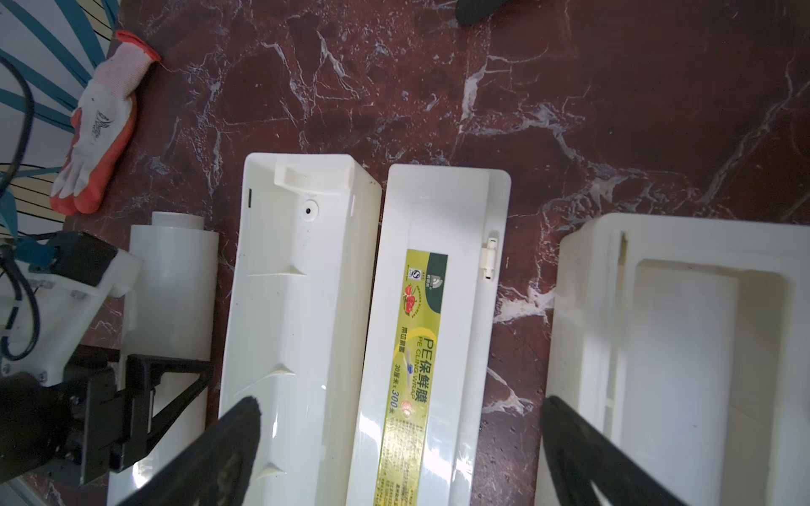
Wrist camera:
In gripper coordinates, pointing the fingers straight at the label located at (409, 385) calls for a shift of 7 mm to the right and 84 mm down.
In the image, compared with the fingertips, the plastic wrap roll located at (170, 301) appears higher.
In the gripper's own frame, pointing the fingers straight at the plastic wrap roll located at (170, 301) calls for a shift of 200 mm to the left and 60 mm down.
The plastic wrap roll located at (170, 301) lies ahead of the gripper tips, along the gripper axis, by 138 mm.
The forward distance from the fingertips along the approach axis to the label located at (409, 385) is 79 mm.
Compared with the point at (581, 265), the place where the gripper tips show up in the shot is lower.
